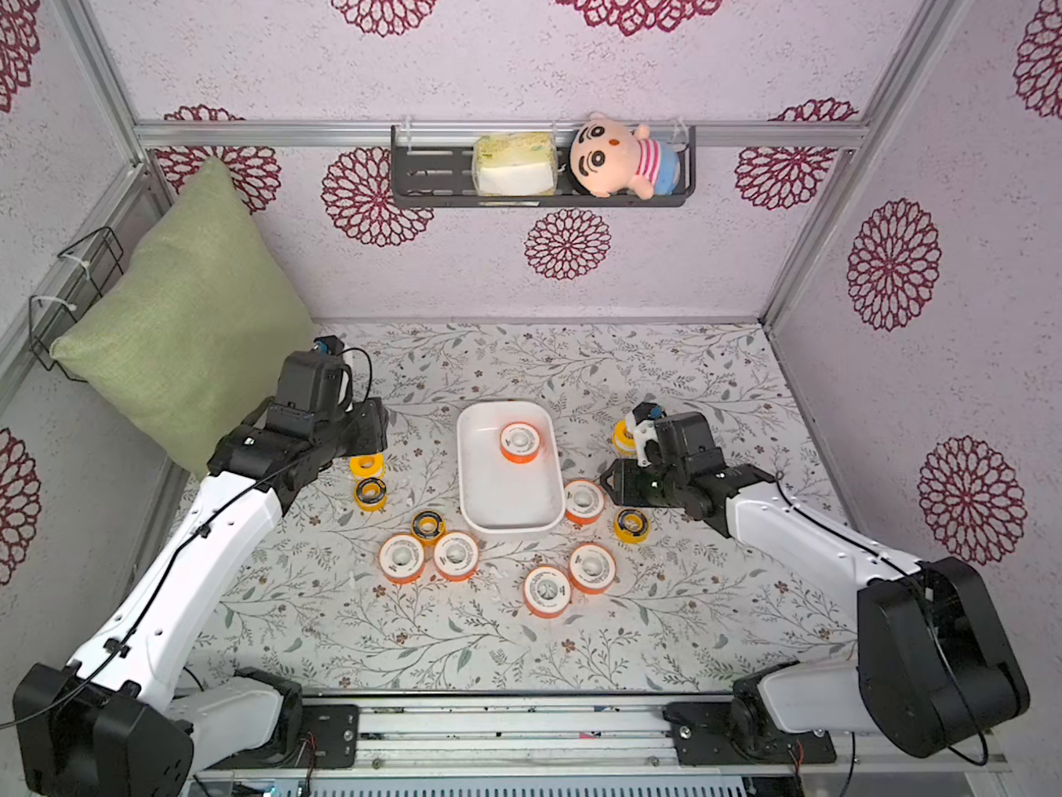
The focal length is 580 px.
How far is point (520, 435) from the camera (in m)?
1.033
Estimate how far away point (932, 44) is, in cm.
83.3
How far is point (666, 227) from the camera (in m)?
1.128
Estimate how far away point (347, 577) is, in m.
0.892
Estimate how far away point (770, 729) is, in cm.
64.7
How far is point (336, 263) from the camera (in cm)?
117.8
